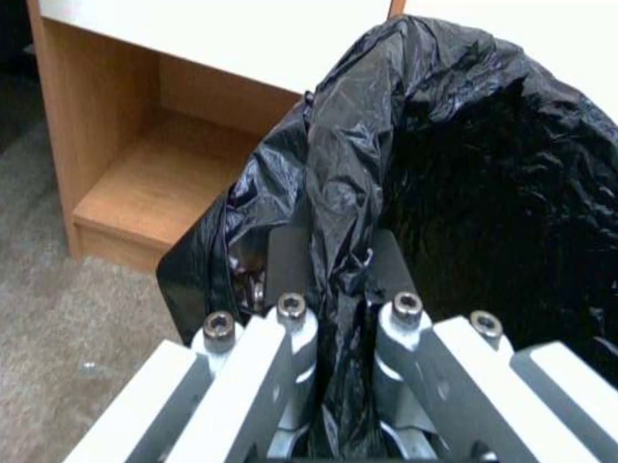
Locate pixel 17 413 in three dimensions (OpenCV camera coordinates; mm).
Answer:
(-327, 153, 391)

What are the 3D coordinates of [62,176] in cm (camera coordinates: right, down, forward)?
(-33.1, -5.5, 46.7)

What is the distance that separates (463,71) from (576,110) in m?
0.062

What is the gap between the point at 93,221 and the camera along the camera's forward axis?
0.499 meters

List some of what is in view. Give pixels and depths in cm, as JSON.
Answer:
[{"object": "folded black liner", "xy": [456, 142], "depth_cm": 17.3}]

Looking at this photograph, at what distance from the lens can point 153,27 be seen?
368 millimetres

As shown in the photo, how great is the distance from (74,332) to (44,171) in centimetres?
30.3

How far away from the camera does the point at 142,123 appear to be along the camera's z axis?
0.661 metres

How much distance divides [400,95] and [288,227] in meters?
0.060

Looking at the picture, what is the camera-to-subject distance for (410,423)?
0.096 metres

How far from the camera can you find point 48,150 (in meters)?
0.669

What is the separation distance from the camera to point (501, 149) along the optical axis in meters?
0.182

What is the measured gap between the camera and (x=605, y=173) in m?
0.185

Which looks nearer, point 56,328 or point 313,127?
point 313,127

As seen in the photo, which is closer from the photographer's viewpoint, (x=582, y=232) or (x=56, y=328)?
(x=582, y=232)

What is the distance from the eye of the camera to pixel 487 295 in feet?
0.704

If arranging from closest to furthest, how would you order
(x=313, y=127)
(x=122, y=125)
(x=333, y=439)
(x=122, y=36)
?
(x=333, y=439) < (x=313, y=127) < (x=122, y=36) < (x=122, y=125)

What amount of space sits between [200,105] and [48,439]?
51.1cm
